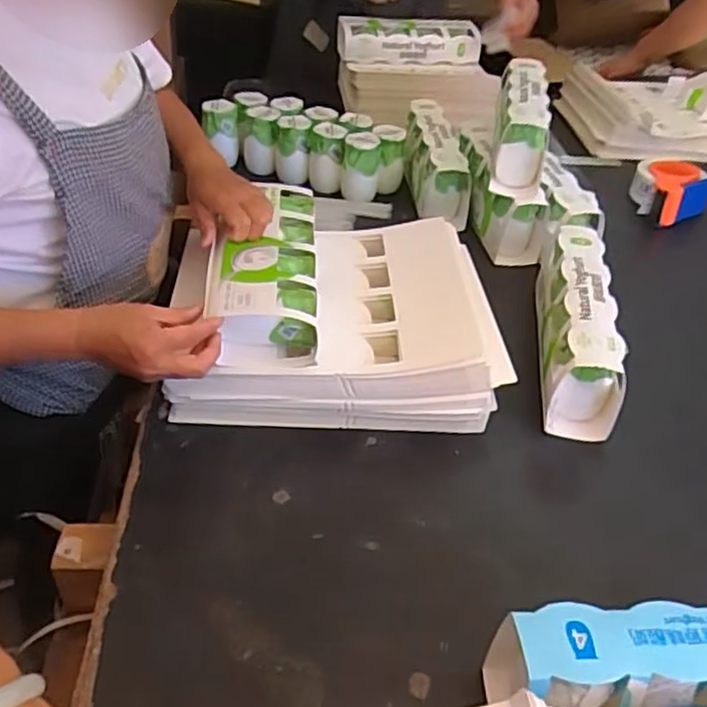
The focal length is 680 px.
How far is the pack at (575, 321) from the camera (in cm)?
79.4
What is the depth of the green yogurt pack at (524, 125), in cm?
96.7
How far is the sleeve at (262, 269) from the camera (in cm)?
73.9
